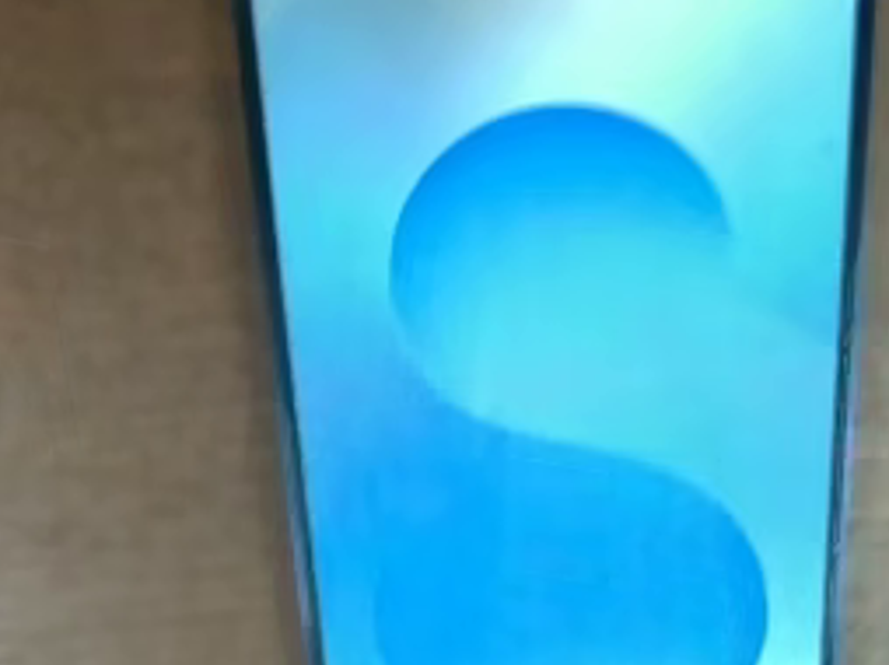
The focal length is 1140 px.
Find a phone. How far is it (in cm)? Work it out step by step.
Position in the image: (554, 54)
Edges: (278, 343), (848, 343)
Apparent size = 848 - 278 = 570 px
Actual size ≈ 7.6 cm
Depth = focal length · actual size / apparent size = 1140 · 7.6 / 570 = 15.2 cm
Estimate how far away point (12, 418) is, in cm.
16.2
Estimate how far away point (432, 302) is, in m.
0.149
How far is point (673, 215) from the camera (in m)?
0.146
